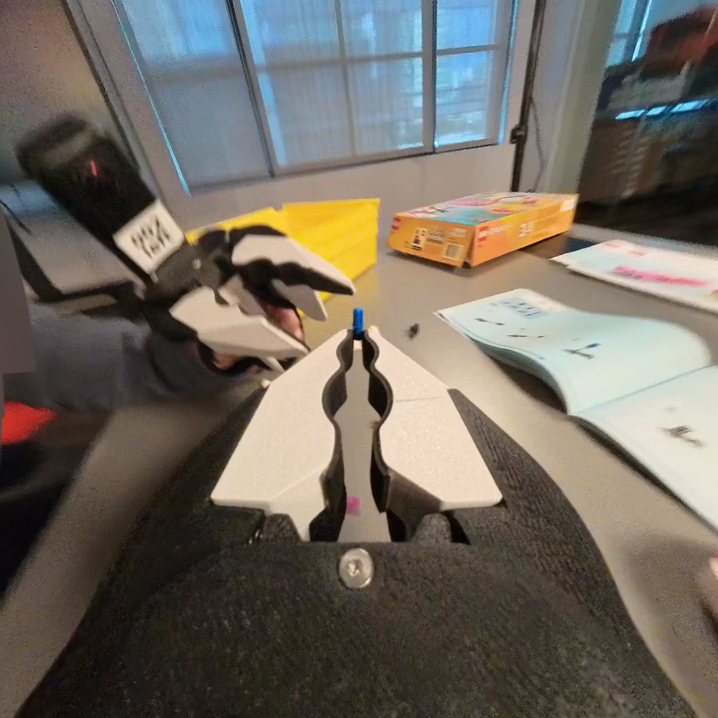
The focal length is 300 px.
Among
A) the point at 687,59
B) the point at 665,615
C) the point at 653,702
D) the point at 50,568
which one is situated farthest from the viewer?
the point at 687,59

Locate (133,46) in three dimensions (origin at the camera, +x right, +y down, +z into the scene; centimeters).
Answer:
(-153.3, -212.6, 205.0)

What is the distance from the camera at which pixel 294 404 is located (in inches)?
3.55

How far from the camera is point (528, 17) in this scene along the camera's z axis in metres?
2.517

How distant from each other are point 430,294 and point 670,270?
0.930 ft

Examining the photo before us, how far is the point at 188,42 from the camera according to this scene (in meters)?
2.113

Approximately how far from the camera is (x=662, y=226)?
2.602m

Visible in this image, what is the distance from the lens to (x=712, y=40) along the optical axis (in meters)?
2.450

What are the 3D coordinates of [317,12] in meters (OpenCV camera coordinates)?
(-0.305, -2.557, 2.221)

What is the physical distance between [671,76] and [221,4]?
347.4 centimetres

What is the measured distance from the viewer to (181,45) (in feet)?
6.923

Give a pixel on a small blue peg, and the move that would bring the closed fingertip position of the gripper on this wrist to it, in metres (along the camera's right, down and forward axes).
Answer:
(358,322), offset (0.000, -0.003, -0.012)

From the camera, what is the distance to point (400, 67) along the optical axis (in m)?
2.522

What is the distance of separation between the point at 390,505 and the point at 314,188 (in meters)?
3.106

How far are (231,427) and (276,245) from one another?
130mm

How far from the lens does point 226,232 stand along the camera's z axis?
0.213m

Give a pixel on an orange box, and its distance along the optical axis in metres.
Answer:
(481, 229), 0.438 metres

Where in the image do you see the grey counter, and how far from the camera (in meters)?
[427,295], 0.409 meters

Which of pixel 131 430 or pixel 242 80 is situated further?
pixel 242 80

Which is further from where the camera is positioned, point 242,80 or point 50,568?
point 242,80

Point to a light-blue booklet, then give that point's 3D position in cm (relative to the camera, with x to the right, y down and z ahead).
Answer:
(583, 361), at (16.7, 0.2, 22.5)
